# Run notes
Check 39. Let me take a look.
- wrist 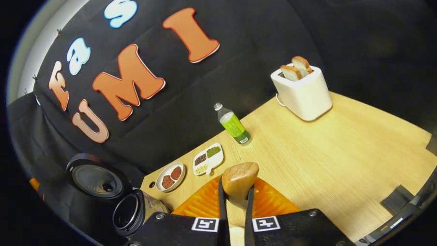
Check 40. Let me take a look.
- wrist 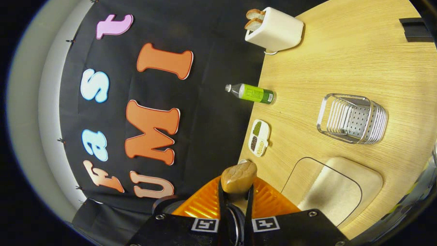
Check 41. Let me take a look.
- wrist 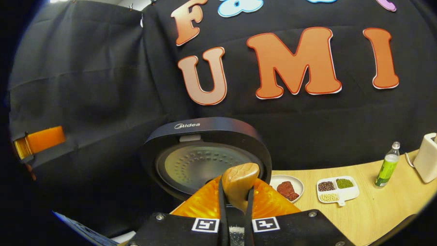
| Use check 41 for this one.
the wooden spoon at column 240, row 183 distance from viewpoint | 114 mm. |
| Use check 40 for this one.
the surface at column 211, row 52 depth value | 693 mm. |
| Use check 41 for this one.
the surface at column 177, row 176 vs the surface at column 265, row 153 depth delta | 76 mm. |
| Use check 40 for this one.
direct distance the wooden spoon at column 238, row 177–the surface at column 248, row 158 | 665 mm. |
